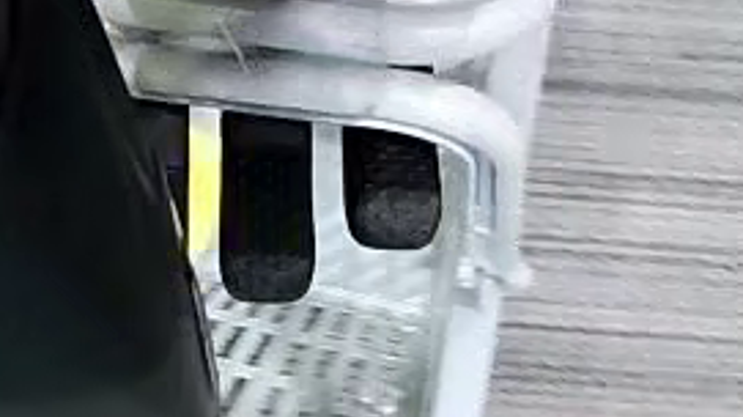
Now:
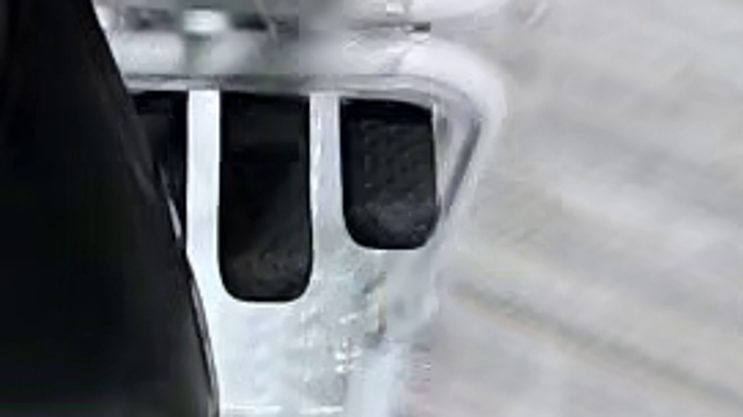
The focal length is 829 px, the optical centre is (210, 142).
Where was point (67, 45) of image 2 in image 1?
on the gripper
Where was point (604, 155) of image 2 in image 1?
out of view
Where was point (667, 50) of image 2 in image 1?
out of view
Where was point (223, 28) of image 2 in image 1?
moved
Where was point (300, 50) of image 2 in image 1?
moved
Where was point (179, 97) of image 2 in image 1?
moved
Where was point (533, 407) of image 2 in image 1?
hidden
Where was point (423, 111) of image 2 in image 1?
moved
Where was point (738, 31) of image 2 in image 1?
out of view
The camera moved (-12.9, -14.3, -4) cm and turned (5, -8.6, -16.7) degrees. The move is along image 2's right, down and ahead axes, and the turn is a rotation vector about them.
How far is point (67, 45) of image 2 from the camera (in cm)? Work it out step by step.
Match in image 1: it moves with the camera, so can't triangulate
Depth by eye ~ 6.3 cm
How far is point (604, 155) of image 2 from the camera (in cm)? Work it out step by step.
Match in image 1: out of view, so can't triangulate
Depth by eye ~ 65.0 cm
